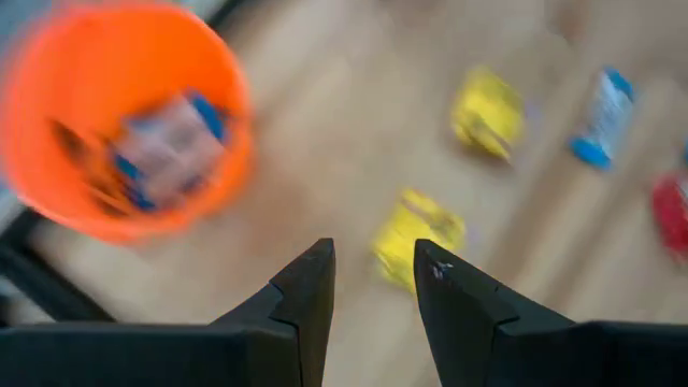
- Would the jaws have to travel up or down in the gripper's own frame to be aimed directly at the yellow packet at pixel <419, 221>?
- Down.
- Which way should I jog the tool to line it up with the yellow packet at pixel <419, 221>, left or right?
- Right.
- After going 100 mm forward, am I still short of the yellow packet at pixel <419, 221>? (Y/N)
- Y.
